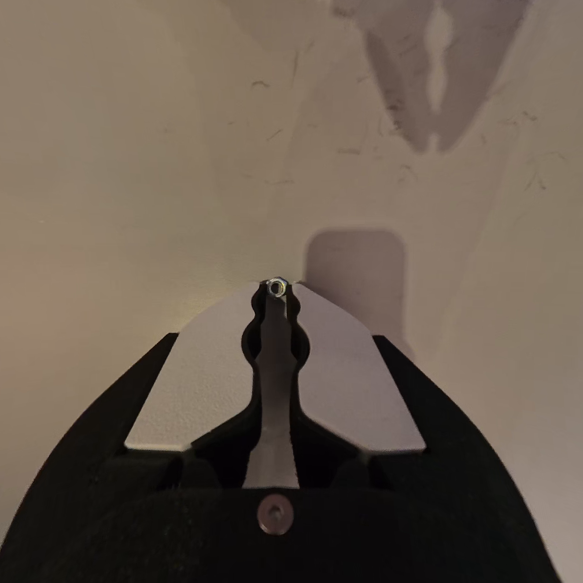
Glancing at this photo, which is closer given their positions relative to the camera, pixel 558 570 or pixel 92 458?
pixel 92 458

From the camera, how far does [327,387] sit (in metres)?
0.076

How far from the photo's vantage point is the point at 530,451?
14.8cm

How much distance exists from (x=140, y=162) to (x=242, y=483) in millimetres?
168

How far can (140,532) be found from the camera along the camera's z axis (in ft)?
0.141

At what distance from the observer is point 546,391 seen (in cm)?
15.0

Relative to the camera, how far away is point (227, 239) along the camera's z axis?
0.148 meters

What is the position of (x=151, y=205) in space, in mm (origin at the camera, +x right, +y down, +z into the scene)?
(-70, -43, 147)

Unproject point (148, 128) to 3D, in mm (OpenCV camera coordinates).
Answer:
(-72, -81, 149)

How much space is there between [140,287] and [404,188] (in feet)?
0.462

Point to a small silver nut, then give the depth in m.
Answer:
[276,287], 0.145 m

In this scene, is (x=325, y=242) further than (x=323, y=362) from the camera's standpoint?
Yes

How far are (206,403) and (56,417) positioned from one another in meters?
0.124

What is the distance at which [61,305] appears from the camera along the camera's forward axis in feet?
0.466

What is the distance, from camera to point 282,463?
0.142 metres

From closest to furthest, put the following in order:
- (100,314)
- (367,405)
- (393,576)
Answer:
(393,576) < (367,405) < (100,314)

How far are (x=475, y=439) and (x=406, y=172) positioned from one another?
0.129 metres

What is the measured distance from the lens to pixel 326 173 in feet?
0.499
